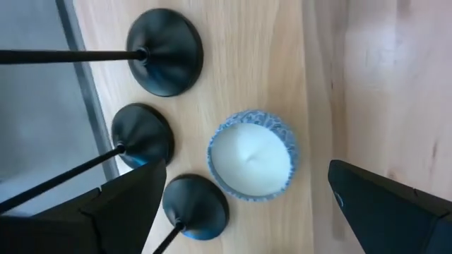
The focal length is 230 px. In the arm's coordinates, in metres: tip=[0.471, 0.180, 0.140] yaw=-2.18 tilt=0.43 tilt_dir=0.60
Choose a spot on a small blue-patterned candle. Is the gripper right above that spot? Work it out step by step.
Small blue-patterned candle: at (251, 162)
Spot straight below the gripper: (267, 148)
Gap right in the picture ≈ -0.011 m
Gap up in the picture ≈ -0.011 m
Picture right, in the arm's axes = (cos(yaw), sin(yaw)) = (cos(-2.18), sin(-2.18)) = (-0.572, -0.820)
Picture up, in the arm's axes = (-sin(yaw), cos(yaw)) = (0.820, -0.572)
Move = gap right × picture right + gap up × picture up = -0.011 × (-0.572, -0.820) + (-0.011) × (0.820, -0.572) = (-0.003, 0.015) m
Target = tip + move = (0.471, 0.180) + (-0.003, 0.015) = (0.468, 0.195) m
Distance to move = √((-0.003)² + 0.015²) = 0.015 m
Lined up (within 0.02 m)? 0.015 < 0.02, so yes
